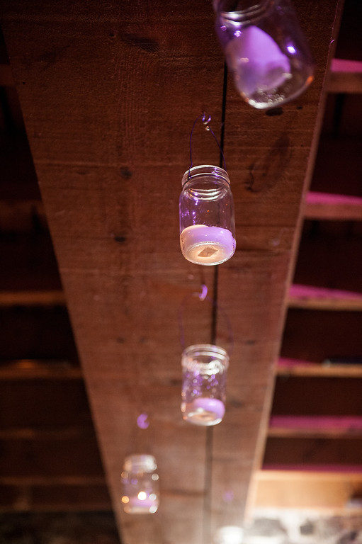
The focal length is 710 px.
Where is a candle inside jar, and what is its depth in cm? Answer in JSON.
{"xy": [256, 61], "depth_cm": 74.7}
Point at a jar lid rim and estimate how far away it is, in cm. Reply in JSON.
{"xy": [205, 171], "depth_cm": 97.1}
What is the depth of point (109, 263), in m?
1.219
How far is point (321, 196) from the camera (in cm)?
128.1
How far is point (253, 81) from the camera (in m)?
0.750
